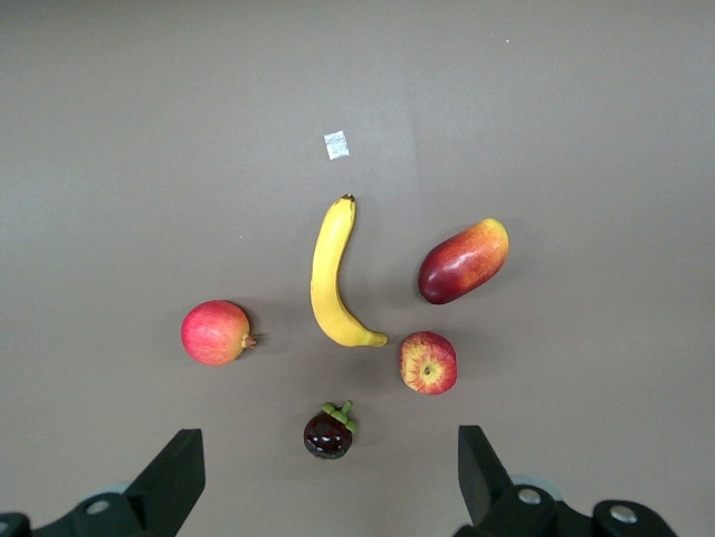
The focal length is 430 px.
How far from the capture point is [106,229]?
0.541m

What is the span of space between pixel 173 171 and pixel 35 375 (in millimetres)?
339

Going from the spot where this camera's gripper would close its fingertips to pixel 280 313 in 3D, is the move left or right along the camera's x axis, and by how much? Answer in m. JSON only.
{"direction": "left", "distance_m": 0.092}

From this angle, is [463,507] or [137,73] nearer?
[137,73]

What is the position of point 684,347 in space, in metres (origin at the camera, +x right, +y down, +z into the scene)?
(0.409, 0.094, 0.543)

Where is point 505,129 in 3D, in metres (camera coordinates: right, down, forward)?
(0.170, -0.170, 0.508)

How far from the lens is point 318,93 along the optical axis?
508mm

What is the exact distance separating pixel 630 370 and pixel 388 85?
468 millimetres

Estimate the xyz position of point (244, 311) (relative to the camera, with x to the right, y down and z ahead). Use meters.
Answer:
(-0.149, 0.049, 0.553)

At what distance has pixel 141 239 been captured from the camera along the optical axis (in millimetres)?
543

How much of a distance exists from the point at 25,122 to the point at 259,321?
372 mm

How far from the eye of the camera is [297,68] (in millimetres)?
503

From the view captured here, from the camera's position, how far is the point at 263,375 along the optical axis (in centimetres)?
56.8

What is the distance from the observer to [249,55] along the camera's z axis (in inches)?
19.78

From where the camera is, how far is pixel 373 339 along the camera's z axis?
0.536m

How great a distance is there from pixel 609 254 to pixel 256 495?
562mm

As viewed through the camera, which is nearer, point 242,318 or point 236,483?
point 242,318

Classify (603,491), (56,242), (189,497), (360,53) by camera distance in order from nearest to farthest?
(189,497), (360,53), (56,242), (603,491)

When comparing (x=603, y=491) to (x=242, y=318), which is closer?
(x=242, y=318)

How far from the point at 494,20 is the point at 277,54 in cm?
25.1

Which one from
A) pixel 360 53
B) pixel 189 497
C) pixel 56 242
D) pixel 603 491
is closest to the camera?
pixel 189 497

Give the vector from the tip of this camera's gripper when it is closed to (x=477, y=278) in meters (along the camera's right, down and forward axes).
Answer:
(0.141, -0.057, 0.320)

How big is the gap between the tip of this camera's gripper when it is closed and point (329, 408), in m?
0.405

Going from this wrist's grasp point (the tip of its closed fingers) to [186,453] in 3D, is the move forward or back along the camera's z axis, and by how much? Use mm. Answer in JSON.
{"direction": "back", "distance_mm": 29}

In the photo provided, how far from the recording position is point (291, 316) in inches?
21.79

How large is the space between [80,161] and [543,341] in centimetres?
61.9

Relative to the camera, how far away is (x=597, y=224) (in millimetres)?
522
